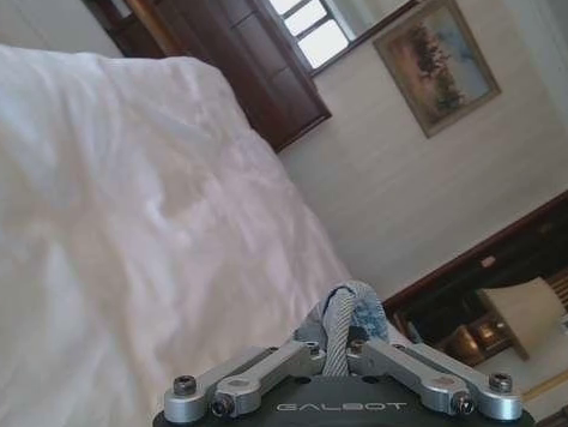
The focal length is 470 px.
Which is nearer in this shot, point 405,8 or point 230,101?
point 230,101

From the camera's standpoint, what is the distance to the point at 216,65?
286.5 centimetres

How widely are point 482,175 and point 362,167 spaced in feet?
3.03

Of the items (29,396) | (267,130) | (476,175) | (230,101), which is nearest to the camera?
(29,396)

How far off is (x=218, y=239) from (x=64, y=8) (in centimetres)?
90.7

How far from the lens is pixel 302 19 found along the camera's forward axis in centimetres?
319.7

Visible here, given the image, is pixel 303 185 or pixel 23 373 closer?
pixel 23 373

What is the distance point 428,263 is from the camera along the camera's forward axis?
3.77 m

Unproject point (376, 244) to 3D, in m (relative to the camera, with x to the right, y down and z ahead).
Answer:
(0.736, 0.242, 3.720)

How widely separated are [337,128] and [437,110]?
73.9 centimetres

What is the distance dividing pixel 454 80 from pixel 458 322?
1872 millimetres

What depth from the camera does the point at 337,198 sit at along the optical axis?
3612 mm

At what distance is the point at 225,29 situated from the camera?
9.182ft

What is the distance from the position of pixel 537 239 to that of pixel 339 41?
209.7 cm

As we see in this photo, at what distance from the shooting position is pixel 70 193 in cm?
38.3

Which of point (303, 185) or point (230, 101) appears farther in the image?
point (303, 185)

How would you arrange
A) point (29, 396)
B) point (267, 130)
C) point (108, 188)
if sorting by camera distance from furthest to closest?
point (267, 130), point (108, 188), point (29, 396)

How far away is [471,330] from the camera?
8.296ft

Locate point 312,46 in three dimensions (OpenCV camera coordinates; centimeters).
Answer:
(19.3, -114.0, 324.7)

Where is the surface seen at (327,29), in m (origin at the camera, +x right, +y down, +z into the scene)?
(0.297, -1.244, 3.215)

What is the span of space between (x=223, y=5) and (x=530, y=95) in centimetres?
224.3

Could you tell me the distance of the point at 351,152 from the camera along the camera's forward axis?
3.51 meters

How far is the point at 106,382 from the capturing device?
294mm
